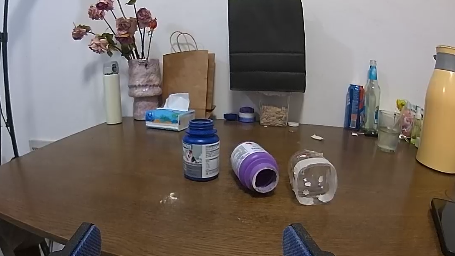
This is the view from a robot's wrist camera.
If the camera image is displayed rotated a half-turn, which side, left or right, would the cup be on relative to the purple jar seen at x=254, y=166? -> left
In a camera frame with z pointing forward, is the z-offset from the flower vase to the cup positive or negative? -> negative
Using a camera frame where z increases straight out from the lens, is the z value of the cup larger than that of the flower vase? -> no
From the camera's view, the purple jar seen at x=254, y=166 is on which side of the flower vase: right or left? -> right
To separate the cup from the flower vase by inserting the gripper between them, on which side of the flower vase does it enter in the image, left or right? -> right
